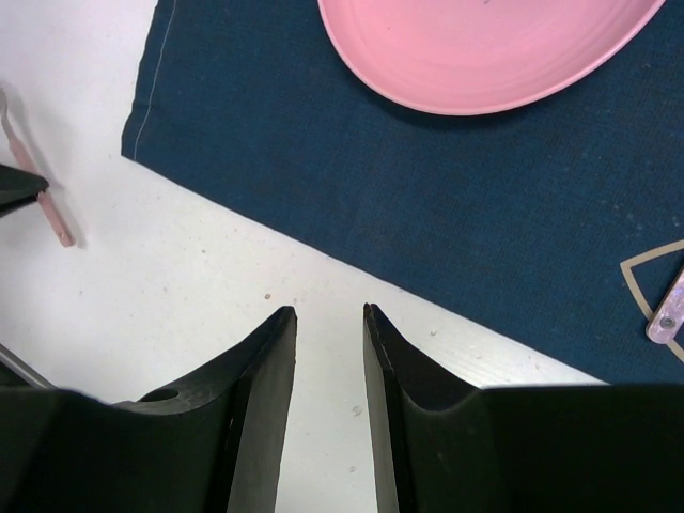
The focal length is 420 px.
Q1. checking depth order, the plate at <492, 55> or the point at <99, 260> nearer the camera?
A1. The plate at <492, 55>

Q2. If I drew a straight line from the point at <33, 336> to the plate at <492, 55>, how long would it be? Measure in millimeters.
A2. 518 mm

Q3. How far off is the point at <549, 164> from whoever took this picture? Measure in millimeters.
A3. 239 mm

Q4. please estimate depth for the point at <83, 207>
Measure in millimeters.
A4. 403 mm

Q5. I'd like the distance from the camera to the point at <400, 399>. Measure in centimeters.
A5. 6.9 cm

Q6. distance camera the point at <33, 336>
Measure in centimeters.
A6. 45.7 cm

